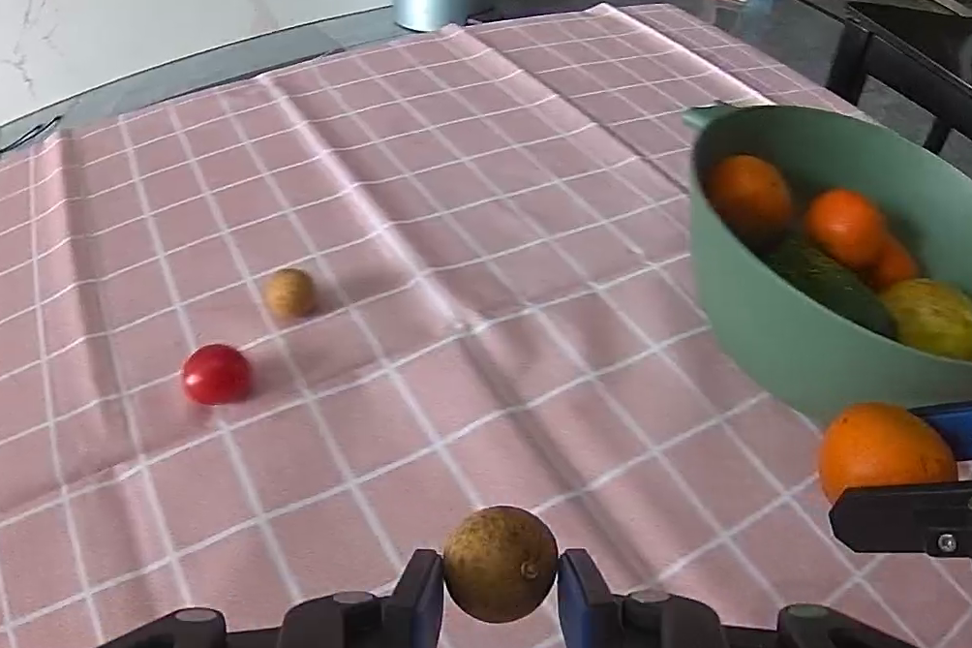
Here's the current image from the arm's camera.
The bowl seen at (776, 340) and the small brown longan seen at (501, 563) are 180 millimetres apart.
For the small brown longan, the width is 24 millimetres.
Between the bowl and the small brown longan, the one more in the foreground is the small brown longan.
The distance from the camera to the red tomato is 292 millimetres.
